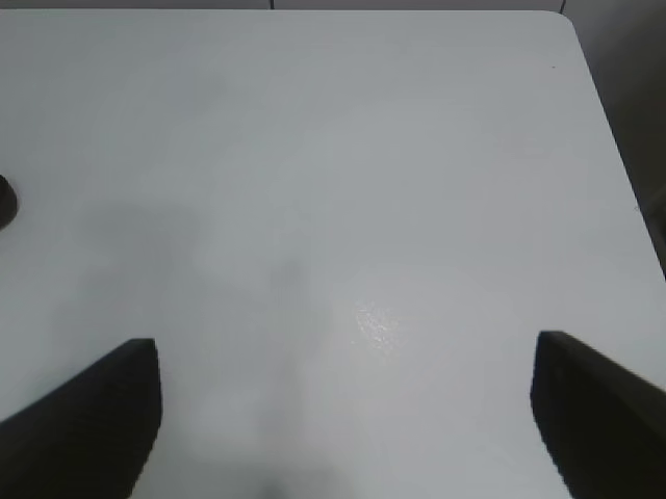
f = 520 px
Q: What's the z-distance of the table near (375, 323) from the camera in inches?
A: Somewhere near 15.0 in.
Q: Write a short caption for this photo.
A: Bare pale tabletop
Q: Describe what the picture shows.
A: A mostly empty, pale grey surface is seen from above, with two dark gripper fingers at the lower corners and a bit of a dark object at the left edge.
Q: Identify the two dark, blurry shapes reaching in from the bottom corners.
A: They appear to be the fingers of the gripper that the camera is mounted on.
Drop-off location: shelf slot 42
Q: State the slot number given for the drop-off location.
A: Slot 42
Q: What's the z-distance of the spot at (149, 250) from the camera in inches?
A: Roughly 16.1 in from the viewpoint.
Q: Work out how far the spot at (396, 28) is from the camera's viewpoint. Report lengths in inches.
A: Depth: 23.8 in.
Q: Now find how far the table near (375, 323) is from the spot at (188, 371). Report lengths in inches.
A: Straight line: 5.3 in.
